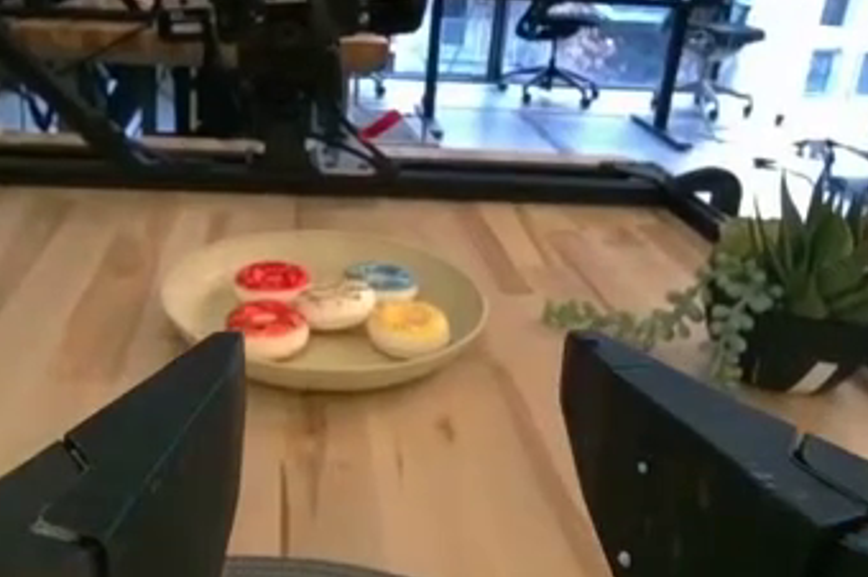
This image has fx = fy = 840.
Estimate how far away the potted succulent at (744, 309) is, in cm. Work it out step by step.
True size ≈ 8.7 cm
Opposite edges: (714, 248), (784, 390)
Size in pixels = sqrt((784 - 714)^2 + (390 - 248)^2) = 158 px
Distance from the camera = focal length * true size / size in pixels = 840 * 8.7 / 158 = 46.3 cm
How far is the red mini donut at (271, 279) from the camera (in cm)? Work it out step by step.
True size ≈ 4.6 cm
Opposite edges: (236, 280), (310, 280)
Size in pixels = 310 - 236 = 74 px
Distance from the camera = focal length * true size / size in pixels = 840 * 4.6 / 74 = 52.2 cm
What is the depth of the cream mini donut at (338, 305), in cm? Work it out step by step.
True size ≈ 4.6 cm
Opposite edges: (301, 313), (376, 299)
Size in pixels = sqrt((376 - 301)^2 + (313 - 299)^2) = 76 px
Distance from the camera = focal length * true size / size in pixels = 840 * 4.6 / 76 = 50.8 cm
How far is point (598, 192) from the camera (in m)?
0.782
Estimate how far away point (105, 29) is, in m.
1.689
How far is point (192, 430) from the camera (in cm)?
7.9
